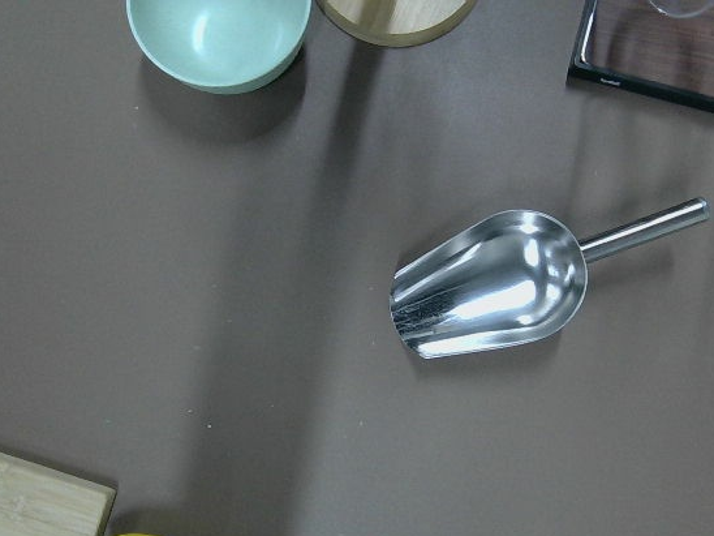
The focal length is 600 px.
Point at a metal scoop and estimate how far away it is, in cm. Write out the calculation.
Position in the image: (502, 286)
Edge pixels: (523, 210), (574, 312)
Apparent size = √((574 − 523)² + (312 − 210)²) = 114 px
True size ≈ 8.3 cm
Depth = focal length × true size ÷ apparent size = 600 × 8.3 ÷ 114 = 43.7 cm
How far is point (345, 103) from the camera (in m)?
0.49
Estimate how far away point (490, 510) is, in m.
0.47
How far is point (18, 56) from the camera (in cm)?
49.0
